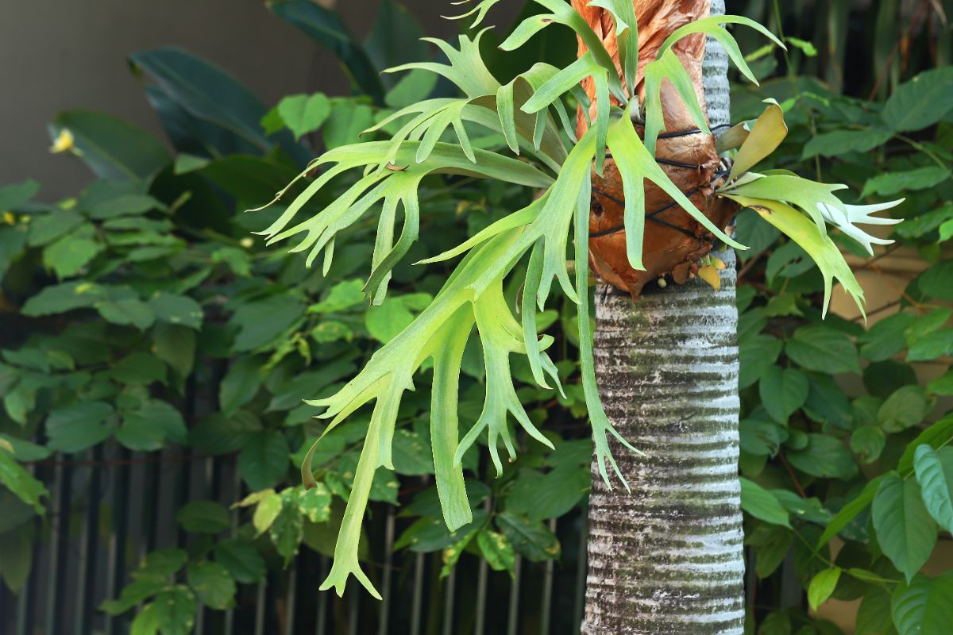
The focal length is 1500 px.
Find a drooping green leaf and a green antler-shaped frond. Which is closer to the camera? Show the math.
Drooping green leaf: at (904, 524), depth ≈ 170.5 cm
Green antler-shaped frond: at (386, 195), depth ≈ 149.1 cm
Compare the depths: 149.1 < 170.5
Closer: green antler-shaped frond
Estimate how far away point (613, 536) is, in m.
1.54
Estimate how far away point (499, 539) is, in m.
2.12
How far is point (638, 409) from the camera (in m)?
1.52
